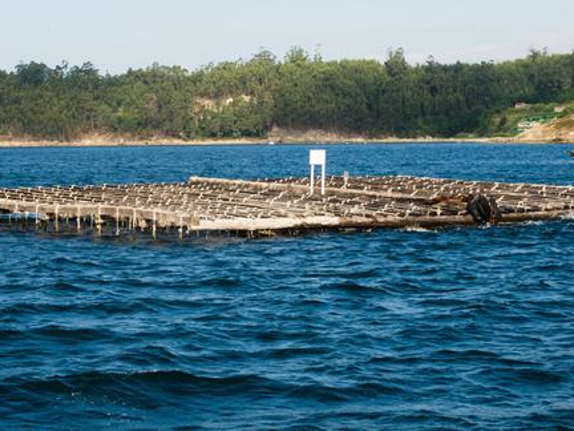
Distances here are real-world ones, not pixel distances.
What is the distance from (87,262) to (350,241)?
9182 millimetres

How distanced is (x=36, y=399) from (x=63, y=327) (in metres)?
5.39

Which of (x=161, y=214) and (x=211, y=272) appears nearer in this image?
(x=211, y=272)

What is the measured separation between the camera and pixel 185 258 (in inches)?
1262

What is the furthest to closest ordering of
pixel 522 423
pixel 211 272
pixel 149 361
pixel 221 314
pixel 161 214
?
pixel 161 214, pixel 211 272, pixel 221 314, pixel 149 361, pixel 522 423

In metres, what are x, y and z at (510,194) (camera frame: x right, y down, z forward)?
(9.86, -0.91, 45.77)

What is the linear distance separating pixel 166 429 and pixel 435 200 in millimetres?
27599

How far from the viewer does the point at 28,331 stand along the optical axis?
21.6 meters

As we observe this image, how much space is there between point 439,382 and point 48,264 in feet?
57.0

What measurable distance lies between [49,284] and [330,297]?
25.4ft

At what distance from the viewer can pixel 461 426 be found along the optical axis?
1509 cm

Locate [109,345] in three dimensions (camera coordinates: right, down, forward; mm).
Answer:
(-3427, 2504, 20221)

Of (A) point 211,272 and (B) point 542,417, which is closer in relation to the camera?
(B) point 542,417

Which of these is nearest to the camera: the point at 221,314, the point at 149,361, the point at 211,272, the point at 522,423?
the point at 522,423

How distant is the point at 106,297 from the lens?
2565 centimetres

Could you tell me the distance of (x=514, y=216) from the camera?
39.4m

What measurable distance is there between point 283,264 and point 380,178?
1054 inches

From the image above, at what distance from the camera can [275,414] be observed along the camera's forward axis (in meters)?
15.6

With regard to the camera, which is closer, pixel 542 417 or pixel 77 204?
pixel 542 417

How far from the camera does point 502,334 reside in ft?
69.0

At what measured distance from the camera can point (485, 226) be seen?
3915cm

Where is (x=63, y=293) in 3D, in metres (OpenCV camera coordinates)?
(-5.67, 1.97, 26.51)

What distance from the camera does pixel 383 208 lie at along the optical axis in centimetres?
3991
